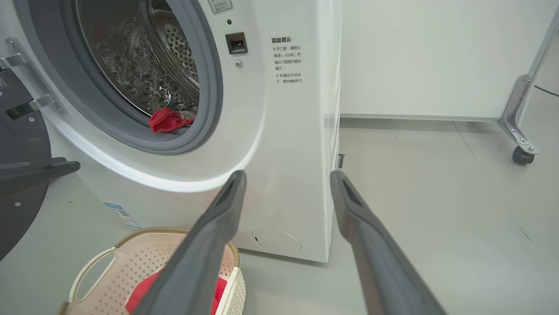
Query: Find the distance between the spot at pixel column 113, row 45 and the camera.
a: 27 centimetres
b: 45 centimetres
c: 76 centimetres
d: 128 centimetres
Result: b: 45 centimetres
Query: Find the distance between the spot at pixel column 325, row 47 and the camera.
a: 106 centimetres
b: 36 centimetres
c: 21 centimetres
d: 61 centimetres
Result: c: 21 centimetres
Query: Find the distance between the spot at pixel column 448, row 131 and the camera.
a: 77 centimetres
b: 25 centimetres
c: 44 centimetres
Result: a: 77 centimetres
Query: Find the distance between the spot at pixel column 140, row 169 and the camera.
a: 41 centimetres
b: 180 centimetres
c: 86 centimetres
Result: a: 41 centimetres
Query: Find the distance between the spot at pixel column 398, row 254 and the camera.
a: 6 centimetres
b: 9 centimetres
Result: a: 6 centimetres
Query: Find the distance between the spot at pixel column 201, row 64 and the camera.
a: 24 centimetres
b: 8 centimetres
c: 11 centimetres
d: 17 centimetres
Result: a: 24 centimetres
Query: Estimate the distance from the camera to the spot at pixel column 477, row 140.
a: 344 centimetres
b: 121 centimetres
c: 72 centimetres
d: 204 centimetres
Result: c: 72 centimetres
